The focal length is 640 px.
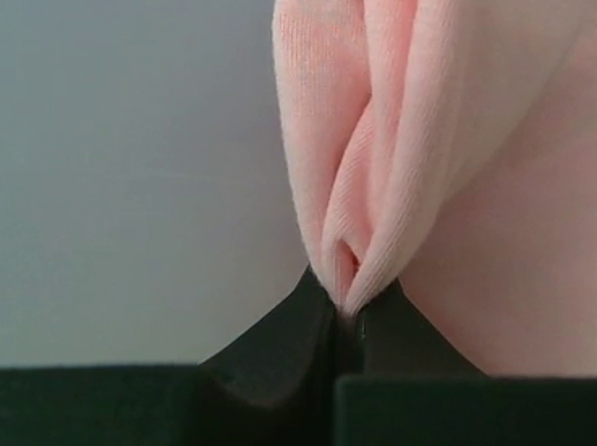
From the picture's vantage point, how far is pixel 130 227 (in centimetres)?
22.1

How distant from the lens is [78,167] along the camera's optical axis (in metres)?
0.206

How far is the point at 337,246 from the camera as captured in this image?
111 millimetres

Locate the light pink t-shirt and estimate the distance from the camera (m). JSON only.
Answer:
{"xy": [557, 104], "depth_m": 0.168}

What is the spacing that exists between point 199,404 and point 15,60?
6.99 inches

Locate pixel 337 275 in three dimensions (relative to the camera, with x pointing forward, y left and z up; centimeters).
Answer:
(11.5, -0.7, -0.9)

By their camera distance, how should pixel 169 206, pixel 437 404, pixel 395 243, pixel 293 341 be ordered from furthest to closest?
1. pixel 169 206
2. pixel 395 243
3. pixel 293 341
4. pixel 437 404

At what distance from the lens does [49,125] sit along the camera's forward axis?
197 millimetres

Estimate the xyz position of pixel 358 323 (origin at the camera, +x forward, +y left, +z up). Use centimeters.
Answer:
(9.6, -0.9, -1.5)

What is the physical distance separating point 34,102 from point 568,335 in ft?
0.553

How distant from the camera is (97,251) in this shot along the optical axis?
21.7 cm

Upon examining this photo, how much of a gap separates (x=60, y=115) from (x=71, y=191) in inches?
0.94

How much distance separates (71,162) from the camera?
0.669 feet

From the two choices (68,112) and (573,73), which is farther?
(68,112)

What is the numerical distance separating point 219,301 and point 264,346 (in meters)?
0.165

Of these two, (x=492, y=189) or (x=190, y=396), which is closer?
(x=190, y=396)

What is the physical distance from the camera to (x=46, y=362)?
22.0cm

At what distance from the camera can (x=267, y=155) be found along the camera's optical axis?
0.797 ft
